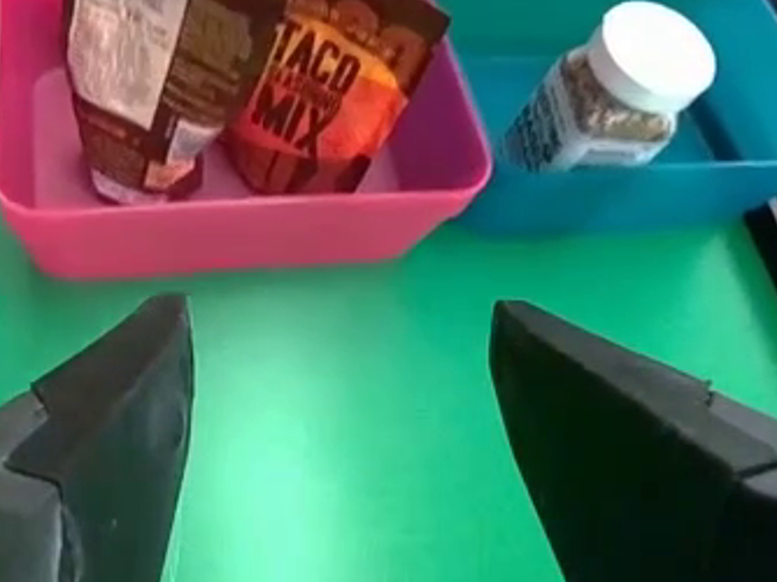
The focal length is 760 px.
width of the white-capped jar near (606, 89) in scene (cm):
7.2
